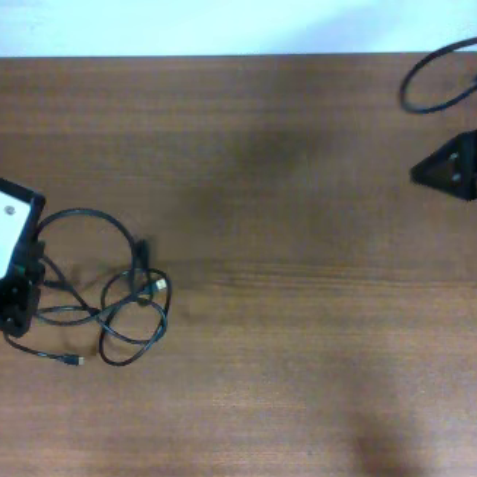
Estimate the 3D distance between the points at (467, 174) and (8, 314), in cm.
45.1
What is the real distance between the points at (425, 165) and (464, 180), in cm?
5.1
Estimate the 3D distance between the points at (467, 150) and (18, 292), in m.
0.440
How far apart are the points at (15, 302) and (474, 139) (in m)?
0.456
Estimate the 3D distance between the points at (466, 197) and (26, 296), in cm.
42.9
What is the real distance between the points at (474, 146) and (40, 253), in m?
0.435
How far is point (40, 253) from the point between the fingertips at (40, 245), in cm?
0.9
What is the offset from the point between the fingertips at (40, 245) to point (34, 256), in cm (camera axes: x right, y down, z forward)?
-0.2, 1.0, -1.2
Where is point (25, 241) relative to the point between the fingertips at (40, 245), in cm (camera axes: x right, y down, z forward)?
-0.4, -0.3, -3.8
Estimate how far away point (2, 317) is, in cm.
57.2
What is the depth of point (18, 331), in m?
0.573
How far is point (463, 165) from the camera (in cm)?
66.3
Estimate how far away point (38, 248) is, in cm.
63.8
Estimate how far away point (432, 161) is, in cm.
69.1
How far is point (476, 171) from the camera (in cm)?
64.6
